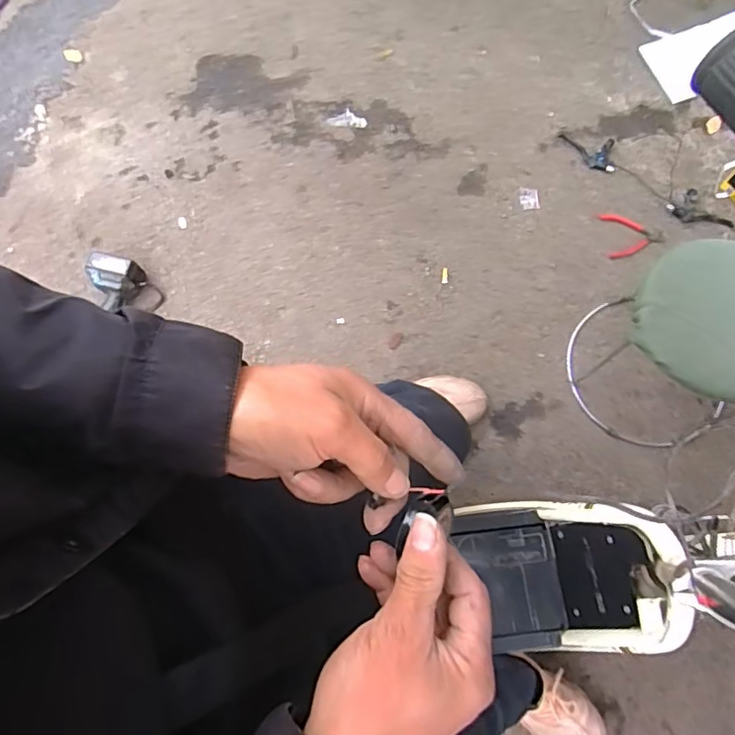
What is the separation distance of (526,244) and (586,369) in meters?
0.338

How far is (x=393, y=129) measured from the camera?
56.83 inches

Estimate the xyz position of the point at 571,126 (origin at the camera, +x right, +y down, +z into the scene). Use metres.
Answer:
(0.523, -0.619, 1.428)

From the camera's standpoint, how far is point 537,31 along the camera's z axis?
59.75 inches

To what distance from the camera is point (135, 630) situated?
0.298 metres

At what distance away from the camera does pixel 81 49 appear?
1.551 metres

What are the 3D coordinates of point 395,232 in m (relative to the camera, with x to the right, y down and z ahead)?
(0.069, -0.332, 1.366)

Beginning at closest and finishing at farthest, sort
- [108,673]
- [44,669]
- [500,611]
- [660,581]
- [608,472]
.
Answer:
[44,669] → [108,673] → [660,581] → [500,611] → [608,472]

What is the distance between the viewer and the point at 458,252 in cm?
134.6

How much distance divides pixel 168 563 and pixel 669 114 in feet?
5.275

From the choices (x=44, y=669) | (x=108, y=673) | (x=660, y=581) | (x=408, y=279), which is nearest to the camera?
(x=44, y=669)

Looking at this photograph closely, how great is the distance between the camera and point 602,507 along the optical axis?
78.2 centimetres

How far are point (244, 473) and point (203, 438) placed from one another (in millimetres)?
58

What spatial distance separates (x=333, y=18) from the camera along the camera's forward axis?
1567mm

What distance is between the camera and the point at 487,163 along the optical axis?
55.50 inches

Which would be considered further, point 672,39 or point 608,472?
point 672,39

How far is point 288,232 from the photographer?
4.536ft

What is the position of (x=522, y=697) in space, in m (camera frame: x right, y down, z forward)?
(0.249, 0.531, 0.895)

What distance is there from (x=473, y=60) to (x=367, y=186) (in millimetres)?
477

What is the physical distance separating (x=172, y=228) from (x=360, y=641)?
1297 millimetres

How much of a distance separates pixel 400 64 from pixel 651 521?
1.328 metres

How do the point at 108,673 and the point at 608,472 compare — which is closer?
the point at 108,673

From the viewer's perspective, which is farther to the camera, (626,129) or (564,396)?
(626,129)
